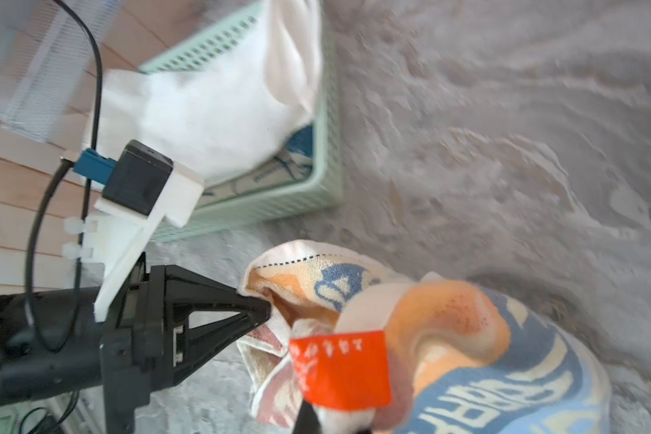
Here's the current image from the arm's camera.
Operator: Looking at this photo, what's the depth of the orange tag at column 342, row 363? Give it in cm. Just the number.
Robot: 6.8
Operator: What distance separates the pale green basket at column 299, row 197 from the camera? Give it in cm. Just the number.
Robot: 29.9
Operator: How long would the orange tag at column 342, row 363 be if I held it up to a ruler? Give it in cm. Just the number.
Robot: 2.1
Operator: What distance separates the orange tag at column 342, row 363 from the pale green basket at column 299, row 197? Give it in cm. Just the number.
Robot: 23.7
